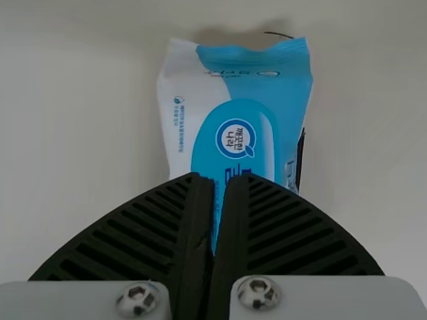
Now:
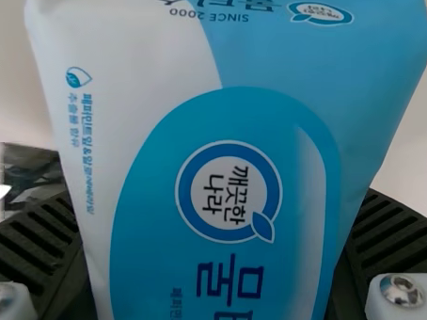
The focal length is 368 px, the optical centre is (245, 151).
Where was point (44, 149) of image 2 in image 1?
hidden
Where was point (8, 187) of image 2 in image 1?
hidden
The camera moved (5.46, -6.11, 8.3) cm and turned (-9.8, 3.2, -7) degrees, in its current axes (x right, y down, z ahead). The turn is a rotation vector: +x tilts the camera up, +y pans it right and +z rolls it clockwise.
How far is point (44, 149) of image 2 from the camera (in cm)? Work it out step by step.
Match in image 1: hidden, so can't triangulate
Depth: about 14.2 cm
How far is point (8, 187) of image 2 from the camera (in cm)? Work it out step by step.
Match in image 1: hidden, so can't triangulate
Depth: about 14.6 cm
